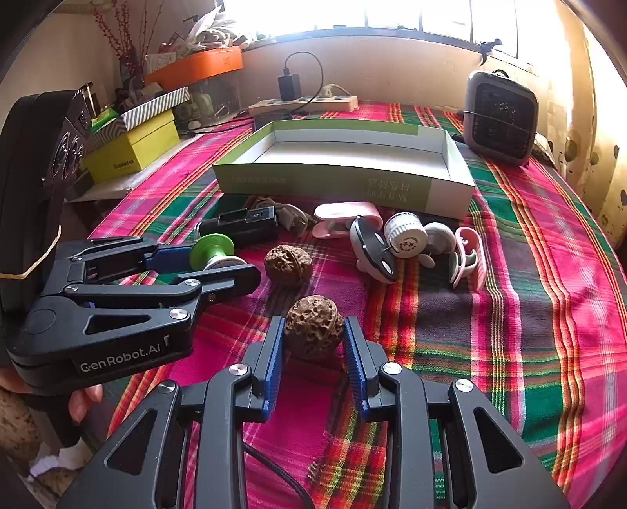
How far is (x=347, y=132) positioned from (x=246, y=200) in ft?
0.56

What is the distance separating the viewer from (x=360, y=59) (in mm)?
452

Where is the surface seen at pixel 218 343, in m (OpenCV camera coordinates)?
(-0.055, 0.048, 0.130)

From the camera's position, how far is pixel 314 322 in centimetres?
10.6

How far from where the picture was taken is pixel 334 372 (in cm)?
11.3

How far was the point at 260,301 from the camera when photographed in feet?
0.48

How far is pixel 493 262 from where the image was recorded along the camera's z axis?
0.14m

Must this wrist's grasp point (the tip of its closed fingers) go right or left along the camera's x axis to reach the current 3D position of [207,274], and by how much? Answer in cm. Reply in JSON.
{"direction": "left", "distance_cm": 5.6}

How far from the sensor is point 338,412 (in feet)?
0.33

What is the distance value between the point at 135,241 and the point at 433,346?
20.3 centimetres

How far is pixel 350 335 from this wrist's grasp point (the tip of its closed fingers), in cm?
3.3

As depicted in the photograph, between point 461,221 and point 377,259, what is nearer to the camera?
point 377,259

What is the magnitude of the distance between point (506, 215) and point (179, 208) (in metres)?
0.35

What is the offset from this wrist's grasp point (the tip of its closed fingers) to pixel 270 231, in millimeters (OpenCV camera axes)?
(-31, -59, 44)

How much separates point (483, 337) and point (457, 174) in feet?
0.53

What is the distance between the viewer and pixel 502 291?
123 mm

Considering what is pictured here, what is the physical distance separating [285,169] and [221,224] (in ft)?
0.24

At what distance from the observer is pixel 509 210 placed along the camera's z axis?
18.1 centimetres

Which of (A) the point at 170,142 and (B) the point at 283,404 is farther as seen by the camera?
(A) the point at 170,142

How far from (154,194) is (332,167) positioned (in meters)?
0.27

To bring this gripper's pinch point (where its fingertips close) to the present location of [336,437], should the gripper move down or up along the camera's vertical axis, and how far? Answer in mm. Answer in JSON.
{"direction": "down", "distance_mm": 45}

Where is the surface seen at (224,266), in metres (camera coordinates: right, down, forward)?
(-0.051, 0.002, 0.135)

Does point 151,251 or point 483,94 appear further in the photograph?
point 483,94

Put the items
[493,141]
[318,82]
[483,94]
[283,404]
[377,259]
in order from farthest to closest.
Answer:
[318,82] > [493,141] > [483,94] > [377,259] > [283,404]

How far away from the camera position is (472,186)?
5.91 inches

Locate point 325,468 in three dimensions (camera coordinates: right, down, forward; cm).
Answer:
(0.6, 9.4, 8.0)

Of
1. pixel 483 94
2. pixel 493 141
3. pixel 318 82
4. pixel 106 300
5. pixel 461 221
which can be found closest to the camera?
pixel 106 300
